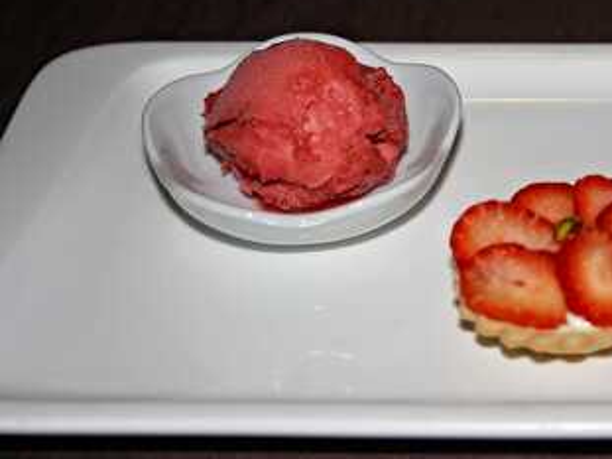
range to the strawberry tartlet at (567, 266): 48.5 centimetres
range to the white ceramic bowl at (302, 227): 52.1 centimetres
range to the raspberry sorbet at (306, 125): 53.7 centimetres
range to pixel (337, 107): 54.1 centimetres
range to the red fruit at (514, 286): 48.5 centimetres
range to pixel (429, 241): 54.1 centimetres
